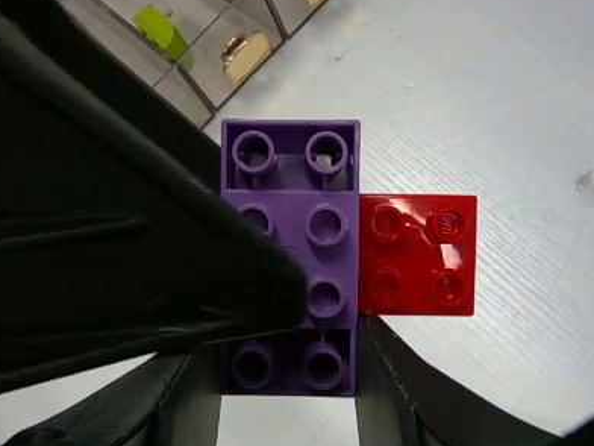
Operator: Can you tell if the spot at pixel (128, 93) is closer to the camera than the spot at pixel (300, 55)? Write 1 for yes and 0 for no.
Robot: 1
Operator: I want to know how far the spot at pixel (315, 138) is from the camera.
Robot: 5.3 inches
Operator: Estimate how far from the lens the spot at pixel (59, 360) is.
Robot: 4.0 inches
Operator: If you measured straight from the spot at pixel (59, 360) to the spot at pixel (300, 55) with a ruler, what would you get?
Robot: 15.1 inches
Operator: Let me know the depth of the spot at pixel (99, 62).
Robot: 6.2 inches
